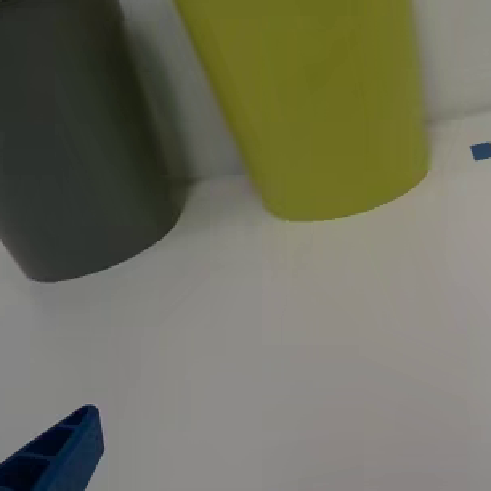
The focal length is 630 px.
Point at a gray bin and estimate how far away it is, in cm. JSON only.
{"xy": [50, 122], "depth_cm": 48.7}
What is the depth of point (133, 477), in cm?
31.3
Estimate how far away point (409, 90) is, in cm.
50.5
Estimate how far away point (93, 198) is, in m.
0.525
